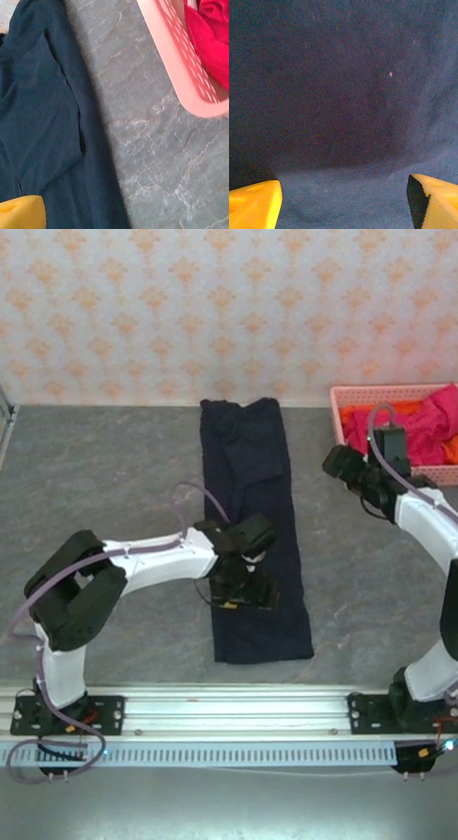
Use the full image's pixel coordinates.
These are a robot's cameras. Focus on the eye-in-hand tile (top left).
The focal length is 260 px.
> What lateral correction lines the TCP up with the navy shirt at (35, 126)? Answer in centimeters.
13.2 cm to the left, approximately.
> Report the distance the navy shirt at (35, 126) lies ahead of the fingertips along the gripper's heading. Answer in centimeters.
Estimated 20.7 cm.
